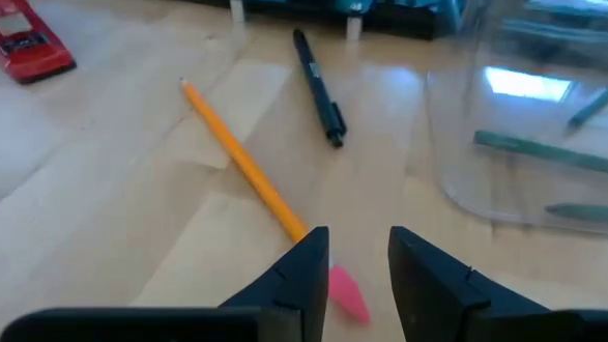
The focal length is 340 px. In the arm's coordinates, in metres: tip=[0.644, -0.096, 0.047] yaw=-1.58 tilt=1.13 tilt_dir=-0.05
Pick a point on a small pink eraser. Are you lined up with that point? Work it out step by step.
Small pink eraser: pixel (348, 293)
Where the gripper would land, going straight down: (346, 299)
Error right in the image ~ 0.001 m
Error up in the image ~ 0.003 m
Image right, in the arm's axes = (cos(yaw), sin(yaw)) = (cos(-1.58), sin(-1.58)) = (-0.009, -1.000)
Image up, in the arm's axes = (-sin(yaw), cos(yaw)) = (1.000, -0.009)
Move = error right * image right + error up * image up = 0.001 * (-0.009, -1.000) + 0.003 * (1.000, -0.009) = (0.003, -0.001) m
Target = tip + move = (0.644, -0.096) + (0.003, -0.001) = (0.647, -0.097) m
Length of the move = sqrt(0.003**2 + (-0.001)**2) = 0.003 m
Lined up (within 0.02 m)? 0.003 < 0.02, so yes
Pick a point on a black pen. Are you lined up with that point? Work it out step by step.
Black pen: pixel (320, 87)
Where the gripper would land, going straight down: (346, 299)
Error right in the image ~ -0.013 m
Error up in the image ~ 0.141 m
Image right, in the arm's axes = (cos(yaw), sin(yaw)) = (cos(-1.58), sin(-1.58)) = (-0.009, -1.000)
Image up, in the arm's axes = (-sin(yaw), cos(yaw)) = (1.000, -0.009)
Move = error right * image right + error up * image up = -0.013 * (-0.009, -1.000) + 0.141 * (1.000, -0.009) = (0.141, 0.012) m
Target = tip + move = (0.644, -0.096) + (0.141, 0.012) = (0.785, -0.084) m
Length of the move = sqrt(0.141**2 + 0.012**2) = 0.142 m
Lined up (within 0.02 m)? 0.142 >= 0.02, so no
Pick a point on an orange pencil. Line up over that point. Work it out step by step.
Orange pencil: pixel (243, 161)
Where the gripper would land, going straight down: (346, 299)
Error right in the image ~ -0.054 m
Error up in the image ~ 0.076 m
Image right, in the arm's axes = (cos(yaw), sin(yaw)) = (cos(-1.58), sin(-1.58)) = (-0.009, -1.000)
Image up, in the arm's axes = (-sin(yaw), cos(yaw)) = (1.000, -0.009)
Move = error right * image right + error up * image up = -0.054 * (-0.009, -1.000) + 0.076 * (1.000, -0.009) = (0.076, 0.053) m
Target = tip + move = (0.644, -0.096) + (0.076, 0.053) = (0.720, -0.043) m
Length of the move = sqrt(0.076**2 + 0.053**2) = 0.093 m
Lined up to begin with (within 0.02 m)? 0.093 >= 0.02, so no
